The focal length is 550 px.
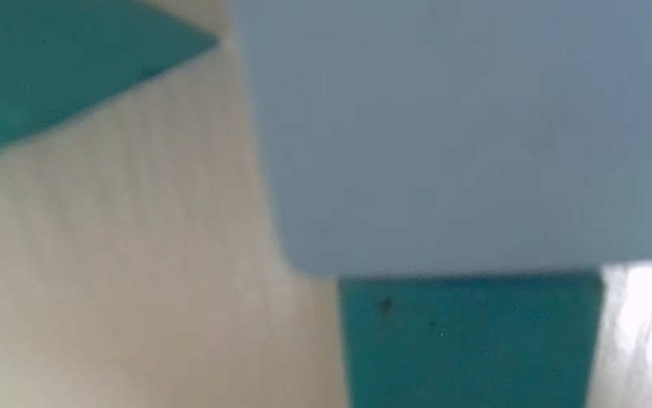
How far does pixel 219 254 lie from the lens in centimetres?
7.8

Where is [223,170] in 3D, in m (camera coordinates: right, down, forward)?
(-0.012, -0.004, 0.073)

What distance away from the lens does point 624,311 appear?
6.8 centimetres

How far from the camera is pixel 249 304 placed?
81 mm

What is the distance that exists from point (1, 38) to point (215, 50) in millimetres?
20

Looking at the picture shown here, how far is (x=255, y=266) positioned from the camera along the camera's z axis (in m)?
0.078

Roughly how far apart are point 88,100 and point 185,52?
12mm

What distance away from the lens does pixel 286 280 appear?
78 mm

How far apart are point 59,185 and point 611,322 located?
0.075 meters

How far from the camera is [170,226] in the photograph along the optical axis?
78 millimetres

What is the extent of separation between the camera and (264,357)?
8.4 cm

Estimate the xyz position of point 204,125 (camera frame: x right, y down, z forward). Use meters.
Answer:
(-0.013, -0.008, 0.071)

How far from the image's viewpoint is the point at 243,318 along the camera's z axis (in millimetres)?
82

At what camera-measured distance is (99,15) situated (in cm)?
6.5

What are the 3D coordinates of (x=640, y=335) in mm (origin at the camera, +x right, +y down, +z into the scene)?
(45, 18, 69)
